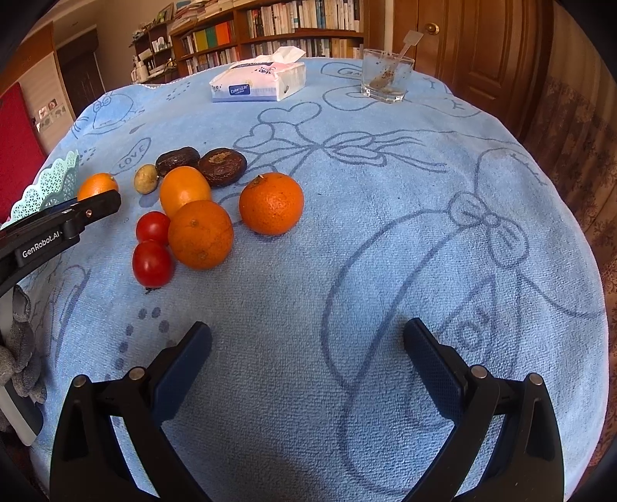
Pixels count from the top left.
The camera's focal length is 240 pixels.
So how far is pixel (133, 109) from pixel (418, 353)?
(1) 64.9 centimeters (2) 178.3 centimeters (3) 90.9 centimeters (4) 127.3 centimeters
1
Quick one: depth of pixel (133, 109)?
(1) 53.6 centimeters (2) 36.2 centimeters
2
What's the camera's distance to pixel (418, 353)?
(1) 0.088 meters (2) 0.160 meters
1
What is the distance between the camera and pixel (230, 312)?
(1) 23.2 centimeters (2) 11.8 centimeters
2
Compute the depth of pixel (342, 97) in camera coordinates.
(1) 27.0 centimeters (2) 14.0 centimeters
1
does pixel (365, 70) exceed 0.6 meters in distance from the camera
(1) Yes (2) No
2
